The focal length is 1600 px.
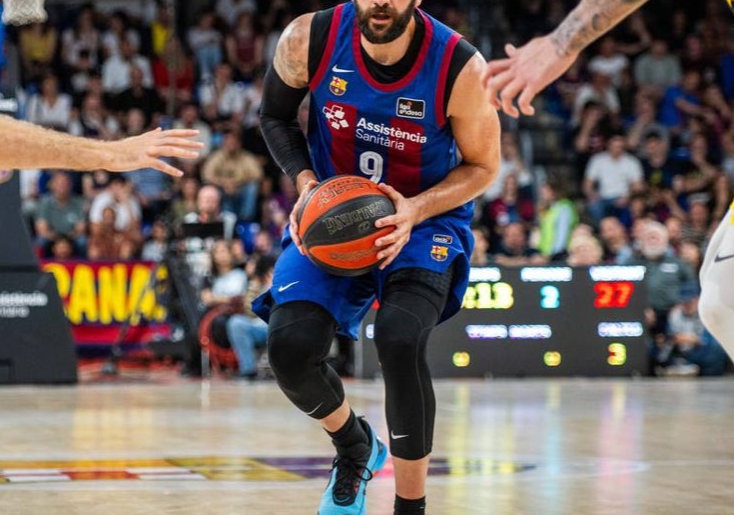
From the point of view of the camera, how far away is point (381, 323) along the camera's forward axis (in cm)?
543

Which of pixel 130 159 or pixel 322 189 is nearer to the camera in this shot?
pixel 130 159

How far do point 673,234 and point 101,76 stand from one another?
796 centimetres

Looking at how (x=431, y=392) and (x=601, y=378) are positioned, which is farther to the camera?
(x=601, y=378)

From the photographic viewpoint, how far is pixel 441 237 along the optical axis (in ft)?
18.8

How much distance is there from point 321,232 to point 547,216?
12.8m

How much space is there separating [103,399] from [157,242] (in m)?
4.13

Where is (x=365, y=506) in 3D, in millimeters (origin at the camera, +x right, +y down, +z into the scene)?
(-9, 924, 5987)

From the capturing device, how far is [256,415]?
1165 centimetres

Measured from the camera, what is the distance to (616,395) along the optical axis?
1399cm

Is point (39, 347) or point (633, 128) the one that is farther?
point (633, 128)

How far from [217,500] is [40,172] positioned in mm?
12656

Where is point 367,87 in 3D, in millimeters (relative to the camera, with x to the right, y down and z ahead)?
(0, -608, 5712)

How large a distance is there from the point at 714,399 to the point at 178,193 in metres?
7.45

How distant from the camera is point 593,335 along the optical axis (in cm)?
1615

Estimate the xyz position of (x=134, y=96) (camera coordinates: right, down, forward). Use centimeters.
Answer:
(-294, -203, 2003)

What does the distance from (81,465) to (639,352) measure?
8.98 meters

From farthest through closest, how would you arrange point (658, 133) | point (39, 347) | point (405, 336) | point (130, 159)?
1. point (658, 133)
2. point (39, 347)
3. point (405, 336)
4. point (130, 159)

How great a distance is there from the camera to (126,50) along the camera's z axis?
2099cm

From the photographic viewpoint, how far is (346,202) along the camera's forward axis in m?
5.41

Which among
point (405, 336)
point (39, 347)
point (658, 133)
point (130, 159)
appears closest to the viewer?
point (130, 159)

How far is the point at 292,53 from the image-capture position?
5826 mm

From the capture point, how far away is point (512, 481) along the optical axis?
7.88 metres
